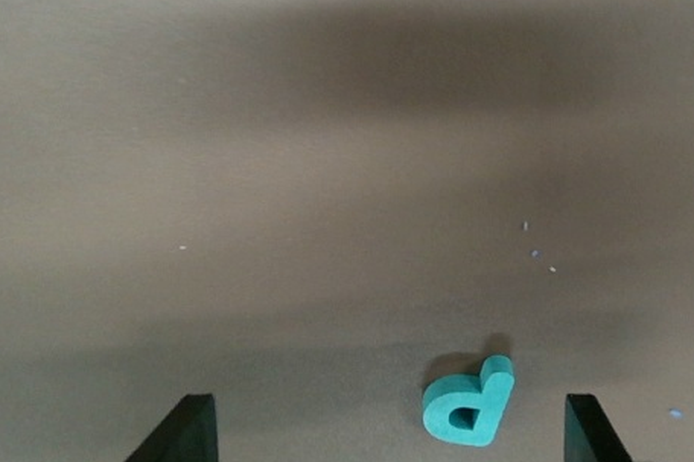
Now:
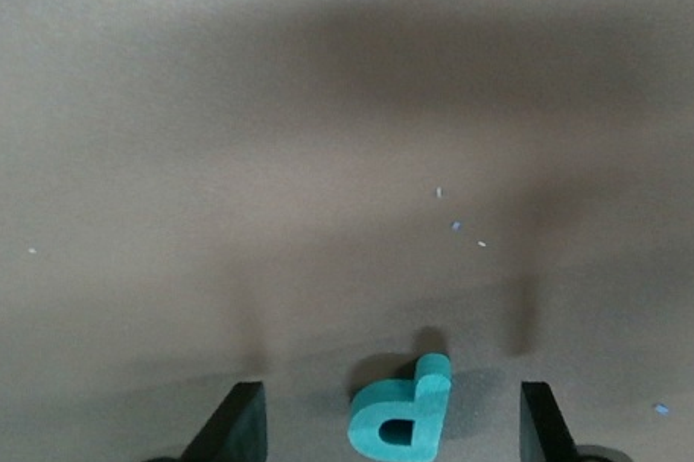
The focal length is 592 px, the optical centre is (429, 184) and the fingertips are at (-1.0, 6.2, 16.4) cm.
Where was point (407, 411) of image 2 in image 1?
[475, 401]
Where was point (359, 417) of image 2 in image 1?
[434, 404]
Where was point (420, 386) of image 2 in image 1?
[489, 382]
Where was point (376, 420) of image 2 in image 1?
[448, 407]
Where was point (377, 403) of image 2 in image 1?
[450, 393]
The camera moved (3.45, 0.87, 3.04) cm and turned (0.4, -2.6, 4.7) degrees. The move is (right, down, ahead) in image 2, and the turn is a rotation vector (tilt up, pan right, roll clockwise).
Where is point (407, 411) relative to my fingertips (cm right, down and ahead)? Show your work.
In image 1: (475, 401)
Lens distortion: small
With the camera's turn undone = (475, 401) rotated by (-0.4, 2.6, -4.7) degrees = (520, 401)
Shift in x = 520 - 407 = 113 px
Pixels from centre = 520 - 429 = 91 px
Depth = (focal length * move right - pixels from centre * move ahead) / shift = (592 * 3.45 - 91 * 3.04) / 113 = (2042.4 - 276.64) / 113 = 1765.76 / 113 = 15.6 cm
Right of the camera = (x - centre x) * depth / focal length = (407 - 429) * 15.6 / 592 = -0.6 cm
Down from the camera = (y - centre y) * depth / focal length = (411 - 184) * 15.6 / 592 = 6.0 cm
From the fingertips = (right, down, depth) - fingertips = (-0.6, 6.0, 15.6) - (-1.0, 6.2, 16.4) = (0.4, -0.2, -0.8) cm
Would the fingertips close on that exact spot? yes
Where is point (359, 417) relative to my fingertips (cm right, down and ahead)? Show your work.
In image 1: (434, 404)
Lens distortion: small
With the camera's turn undone = (434, 404) rotated by (-0.4, 2.6, -4.7) degrees = (479, 407)
Shift in x = 479 - 359 = 120 px
Pixels from centre = 479 - 429 = 50 px
Depth = (focal length * move right - pixels from centre * move ahead) / shift = (592 * 3.45 - 50 * 3.04) / 120 = (2042.4 - 152) / 120 = 1890.4 / 120 = 15.8 cm
Right of the camera = (x - centre x) * depth / focal length = (359 - 429) * 15.8 / 592 = -1.9 cm
Down from the camera = (y - centre y) * depth / focal length = (417 - 184) * 15.8 / 592 = 6.2 cm
From the fingertips = (right, down, depth) - fingertips = (-1.9, 6.2, 15.8) - (-1.0, 6.2, 16.4) = (-0.9, 0.0, -0.6) cm
Would the fingertips close on that exact spot? yes
